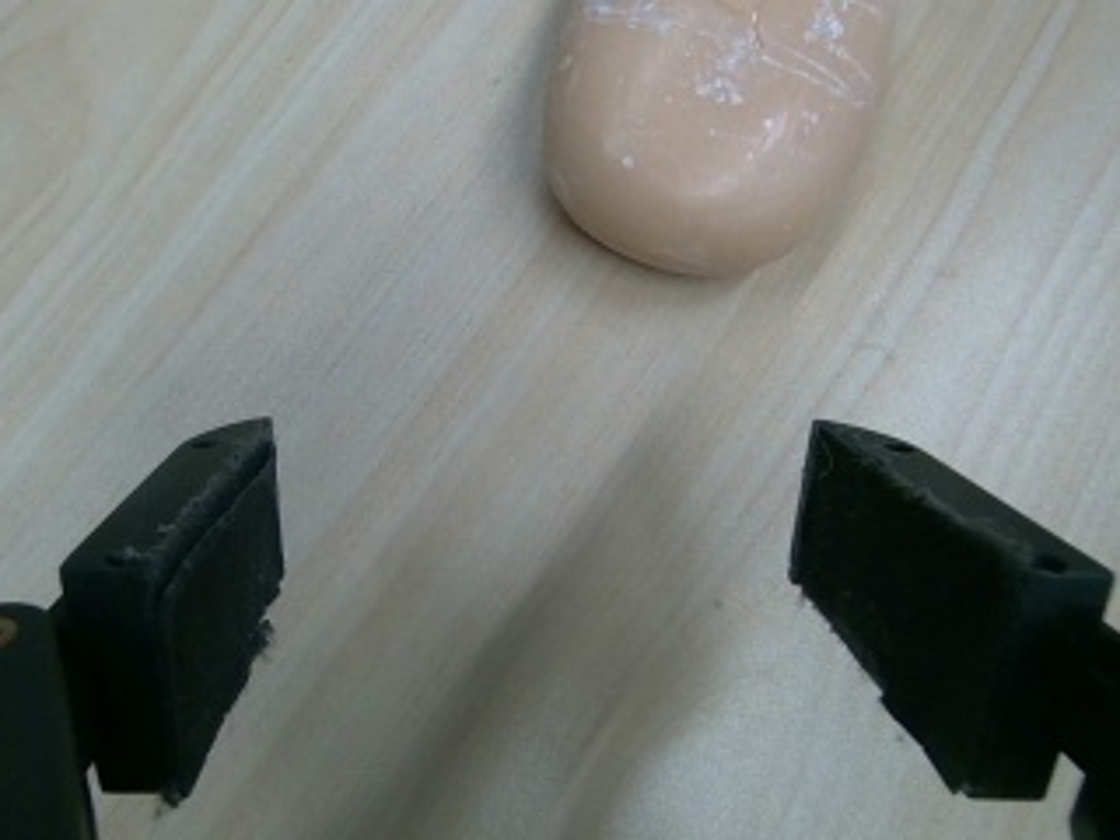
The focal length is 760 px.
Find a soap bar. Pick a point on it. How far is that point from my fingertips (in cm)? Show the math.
Where the fingertips would meet: at (537, 470), depth ≈ 11.4 cm
Soap bar: at (712, 96), depth ≈ 12.4 cm
Ahead = object depth − fingertip depth = 12.4 − 11.4 = 1.0 cm
Right of the fingertips ≈ 3.0 cm
Down from the fingertips ≈ -6.1 cm
Total distance = √(ahead² + right² + down²) = √(1.0² + 3.0² + (-6.1)²) = 6.9 cm
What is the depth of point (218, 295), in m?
0.146
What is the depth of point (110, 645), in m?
0.066
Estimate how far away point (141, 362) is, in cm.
14.3
